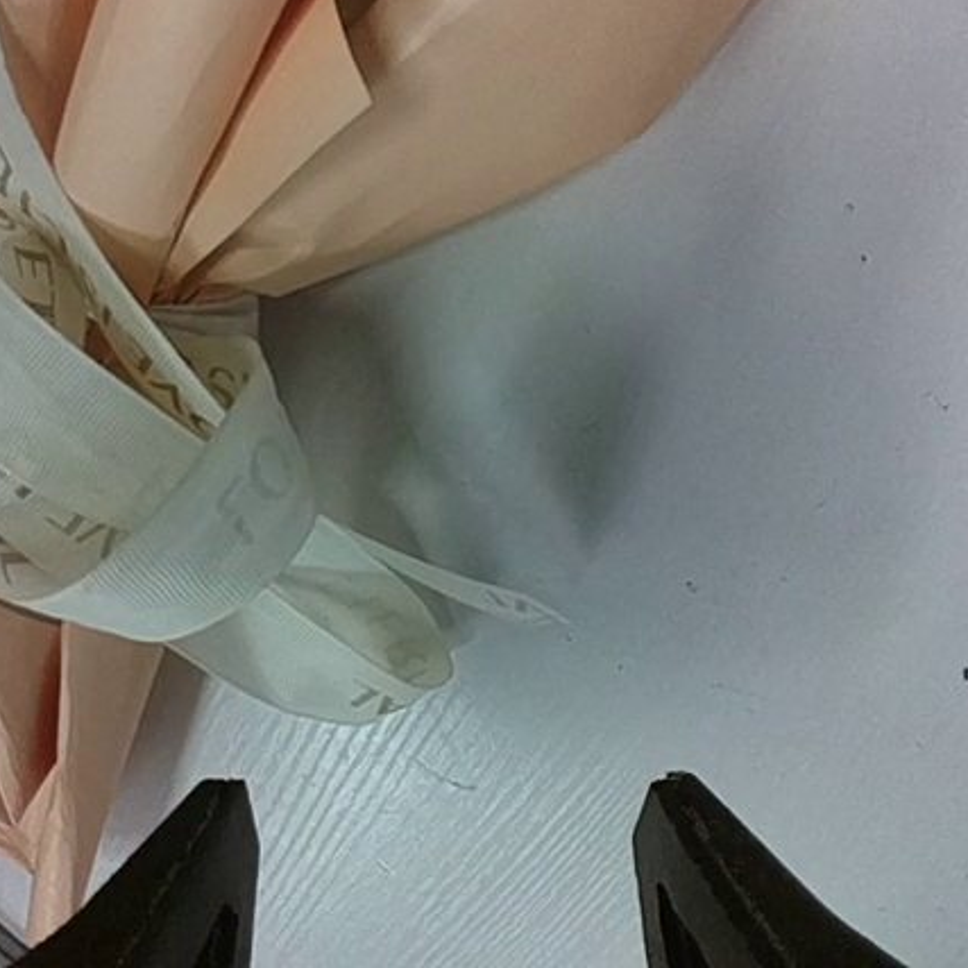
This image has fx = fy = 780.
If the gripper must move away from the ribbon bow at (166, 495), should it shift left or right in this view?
Right

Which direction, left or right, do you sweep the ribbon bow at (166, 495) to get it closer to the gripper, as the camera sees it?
Right

